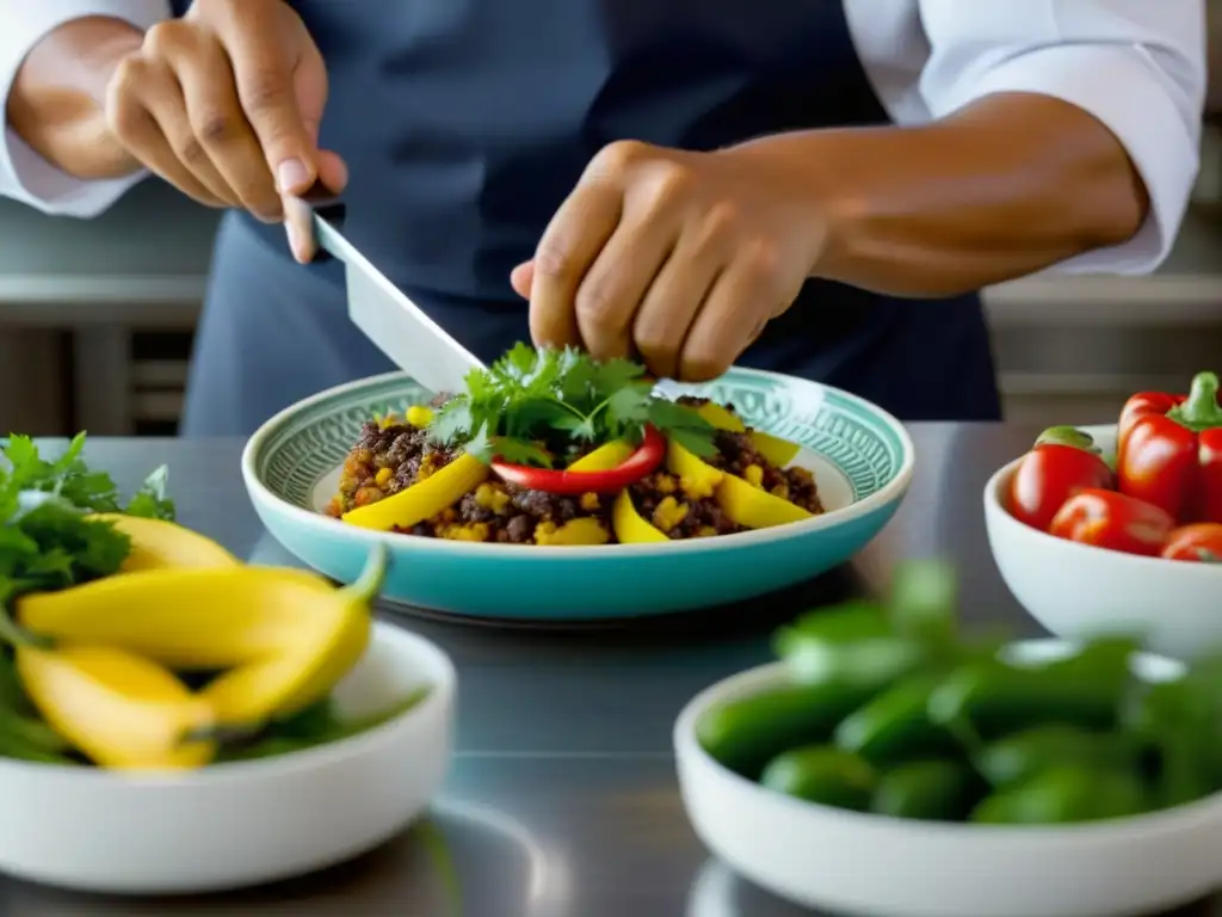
The estimated length of the fresh herb bunch at (560, 407) is 116 millimetres.
The kitchen knife is at a depth of 1283 millimetres.
Measured end to end, the yellow banana at (224, 627) is approximately 118 millimetres.
The breadth of the cuff of sleeve at (1128, 118) is about 124 millimetres.
The estimate for the length of the ground meat at (544, 510) is 198 millimetres.
The cuff of sleeve at (1128, 118) is at a depth of 1477 millimetres.
From the fresh herb bunch at (560, 407) to the plated dish at (609, 568) it is 114 millimetres.
The longest visible dimension of the plated dish at (609, 568) is 261 millimetres.
